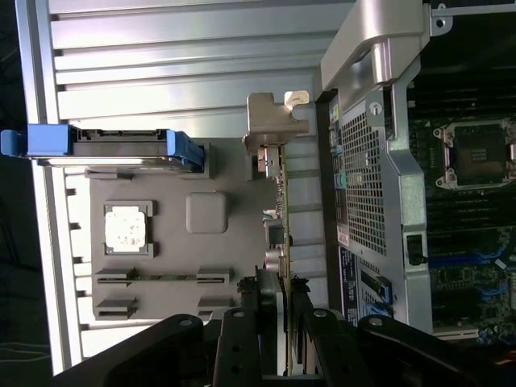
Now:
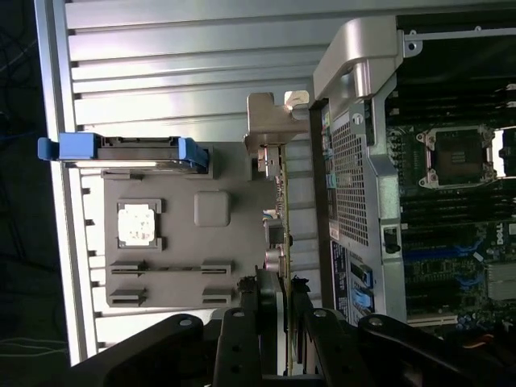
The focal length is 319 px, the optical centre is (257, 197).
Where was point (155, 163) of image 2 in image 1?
[141, 160]
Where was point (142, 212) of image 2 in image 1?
[131, 215]
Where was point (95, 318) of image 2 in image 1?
[81, 331]
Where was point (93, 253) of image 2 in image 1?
[79, 260]
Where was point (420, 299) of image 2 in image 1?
[437, 310]
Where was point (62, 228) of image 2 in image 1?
[44, 232]
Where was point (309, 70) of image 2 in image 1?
[315, 59]
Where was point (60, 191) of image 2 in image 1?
[42, 192]
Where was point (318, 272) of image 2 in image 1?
[324, 280]
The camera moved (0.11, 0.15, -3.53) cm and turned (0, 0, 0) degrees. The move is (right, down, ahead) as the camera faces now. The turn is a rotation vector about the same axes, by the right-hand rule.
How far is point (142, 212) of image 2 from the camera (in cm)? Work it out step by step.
In image 1: (131, 215)
Lens distortion: small
Without the rotation = (131, 215) rotated by (0, 0, 0) degrees = (131, 215)
Disparity in x = 131 - 142 = -11 px
Pixels from centre = 131 - 257 = -126 px
Depth = (focal length * move right - pixels from centre * move ahead) / disparity = (319 * 0.11 - (-126) * (-3.53)) / (-11) = (35.09 - 444.78) / (-11) = -409.69 / (-11) = 37.2 cm
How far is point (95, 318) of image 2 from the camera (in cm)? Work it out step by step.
In image 1: (81, 331)
Lens distortion: small
Without the rotation = (81, 331) rotated by (0, 0, 0) degrees = (81, 331)
Disparity in x = 81 - 95 = -14 px
Pixels from centre = 81 - 257 = -176 px
Depth = (focal length * move right - pixels from centre * move ahead) / disparity = (319 * 0.11 - (-176) * (-3.53)) / (-14) = (35.09 - 621.28) / (-14) = -586.19 / (-14) = 41.9 cm
